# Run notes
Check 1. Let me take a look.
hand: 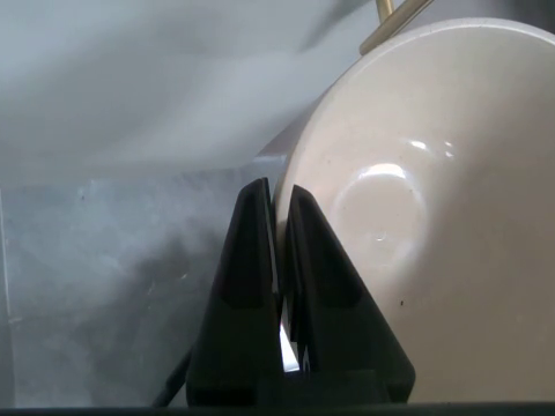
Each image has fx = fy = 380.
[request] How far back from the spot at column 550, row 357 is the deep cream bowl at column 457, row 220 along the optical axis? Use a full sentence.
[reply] From the viewpoint, the deep cream bowl at column 457, row 220 is farther than the spot at column 550, row 357 by approximately 0.029m.
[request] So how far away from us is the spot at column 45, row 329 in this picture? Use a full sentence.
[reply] The z-distance from the camera to the spot at column 45, row 329 is 0.636m.
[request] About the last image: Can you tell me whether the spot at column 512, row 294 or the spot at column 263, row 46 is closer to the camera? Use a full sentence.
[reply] Between the spot at column 512, row 294 and the spot at column 263, row 46, the one more in the foreground is the spot at column 512, row 294.
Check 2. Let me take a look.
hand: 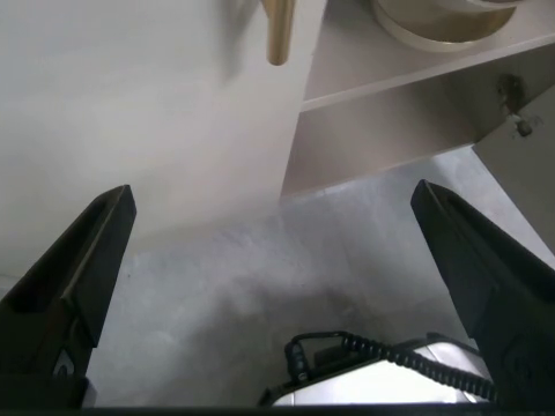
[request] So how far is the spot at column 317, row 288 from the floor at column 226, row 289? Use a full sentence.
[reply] The spot at column 317, row 288 and the floor at column 226, row 289 are 0.175m apart.
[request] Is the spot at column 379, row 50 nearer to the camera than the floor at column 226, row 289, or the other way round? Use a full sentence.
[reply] Of the floor at column 226, row 289 and the spot at column 379, row 50, the lower depth value goes to the spot at column 379, row 50.
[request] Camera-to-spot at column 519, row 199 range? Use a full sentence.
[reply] In this image, the depth of the spot at column 519, row 199 is roughly 0.673m.
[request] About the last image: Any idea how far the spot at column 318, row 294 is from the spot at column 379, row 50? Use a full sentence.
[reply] In the real scene, the spot at column 318, row 294 and the spot at column 379, row 50 are separated by 0.469m, point to point.
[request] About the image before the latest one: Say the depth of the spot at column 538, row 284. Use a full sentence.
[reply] The camera's distance to the spot at column 538, row 284 comes out to 0.174m.
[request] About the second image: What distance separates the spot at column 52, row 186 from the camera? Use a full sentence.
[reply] The range from the camera to the spot at column 52, row 186 is 0.305m.
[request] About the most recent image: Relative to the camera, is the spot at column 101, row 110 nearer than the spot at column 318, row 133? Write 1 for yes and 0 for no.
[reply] 1
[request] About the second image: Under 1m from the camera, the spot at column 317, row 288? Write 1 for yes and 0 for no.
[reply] 1
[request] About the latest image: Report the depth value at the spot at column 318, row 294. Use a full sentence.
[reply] Relative to the camera, the spot at column 318, row 294 sits at a depth of 0.729m.
